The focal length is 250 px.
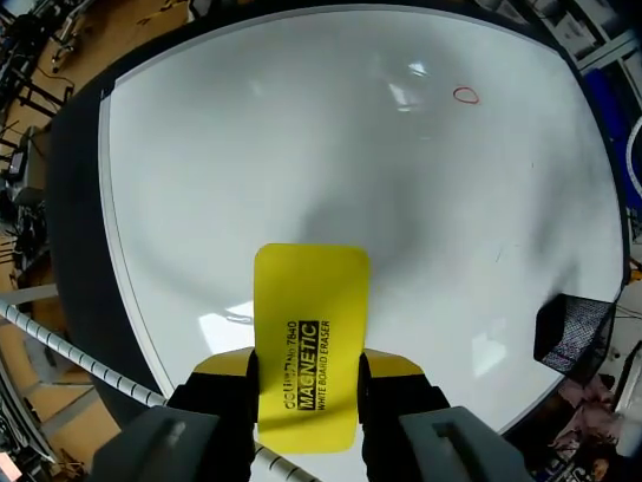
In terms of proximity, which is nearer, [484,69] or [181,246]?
[181,246]

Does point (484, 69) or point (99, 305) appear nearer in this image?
point (99, 305)

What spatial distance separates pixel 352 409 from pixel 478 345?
18.0cm

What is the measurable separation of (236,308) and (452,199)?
0.655 feet

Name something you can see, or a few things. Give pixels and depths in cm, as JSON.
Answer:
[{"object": "yellow eraser", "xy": [313, 310], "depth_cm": 9.2}]

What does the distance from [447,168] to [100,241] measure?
1.073ft

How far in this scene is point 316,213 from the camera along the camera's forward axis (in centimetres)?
18.3

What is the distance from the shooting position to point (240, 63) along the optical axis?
0.180m

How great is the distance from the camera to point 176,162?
0.573ft

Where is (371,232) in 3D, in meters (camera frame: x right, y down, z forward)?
(0.038, -0.007, 0.186)

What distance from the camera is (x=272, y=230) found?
0.592 feet

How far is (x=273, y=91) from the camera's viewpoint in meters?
0.182

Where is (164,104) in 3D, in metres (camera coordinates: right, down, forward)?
(-0.145, -0.130, 0.174)

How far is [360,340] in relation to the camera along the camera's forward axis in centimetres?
9.3

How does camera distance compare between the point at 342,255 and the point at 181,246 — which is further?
the point at 181,246

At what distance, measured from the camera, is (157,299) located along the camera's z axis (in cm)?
17.2

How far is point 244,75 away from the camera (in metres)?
0.180

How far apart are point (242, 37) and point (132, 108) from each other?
0.133 meters
